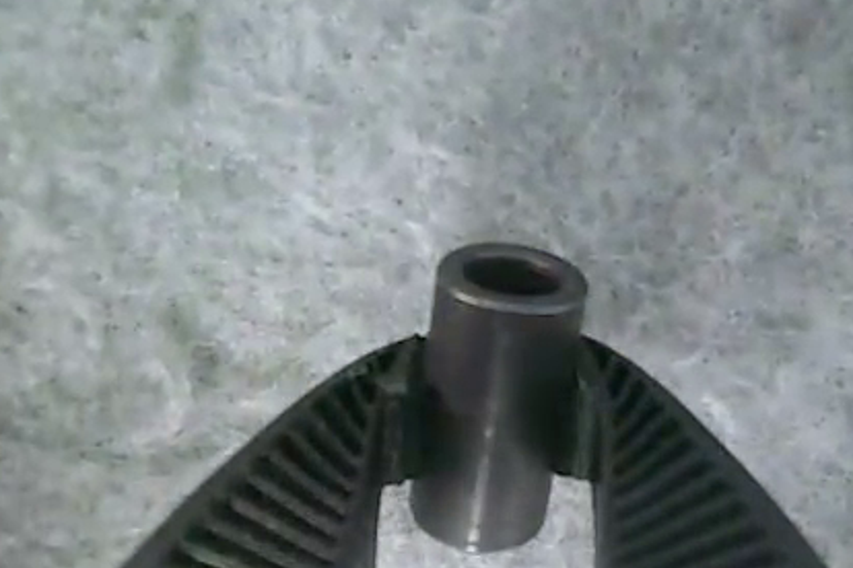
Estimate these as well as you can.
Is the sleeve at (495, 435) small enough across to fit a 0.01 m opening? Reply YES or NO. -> NO.
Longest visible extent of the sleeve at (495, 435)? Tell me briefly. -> Around 0.040 m, longest side.
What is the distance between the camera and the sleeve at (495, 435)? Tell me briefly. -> The camera is 0.115 m from the sleeve at (495, 435).
